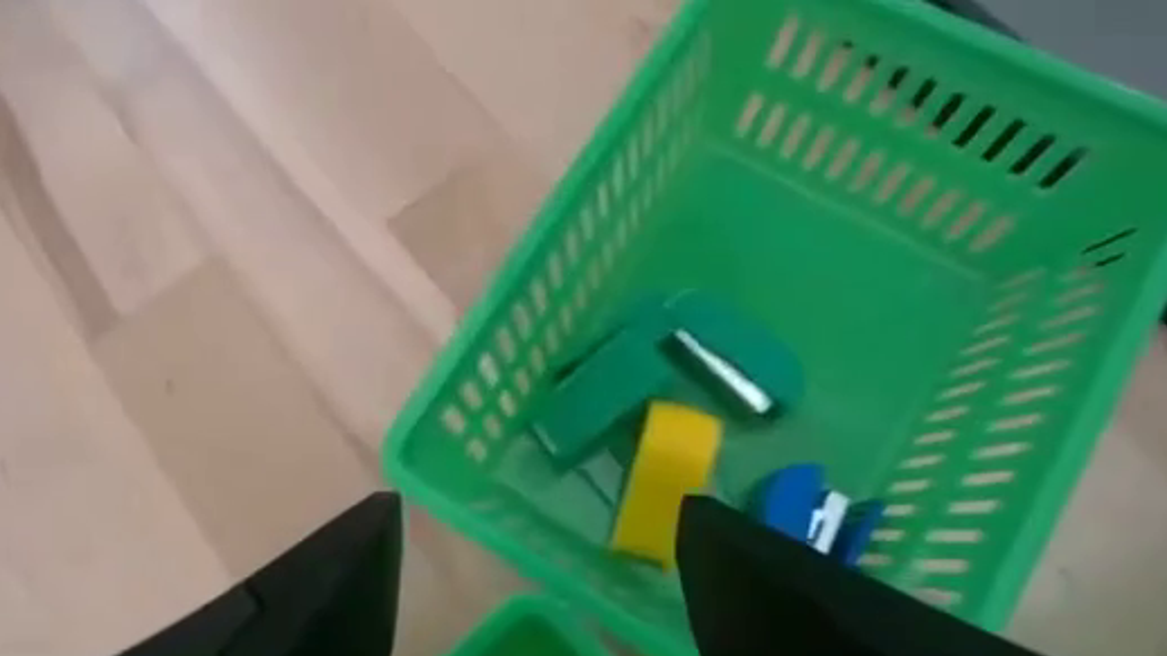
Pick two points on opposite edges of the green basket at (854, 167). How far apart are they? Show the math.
Physical size ~ 11.4 cm
Opposite edges: (547, 203), (1079, 469)
Apparent size = sqrt((1079 - 547)**2 + (469 - 203)**2) = 595 px
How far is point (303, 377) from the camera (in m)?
0.21
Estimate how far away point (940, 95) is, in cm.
16.8
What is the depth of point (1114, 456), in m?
0.19
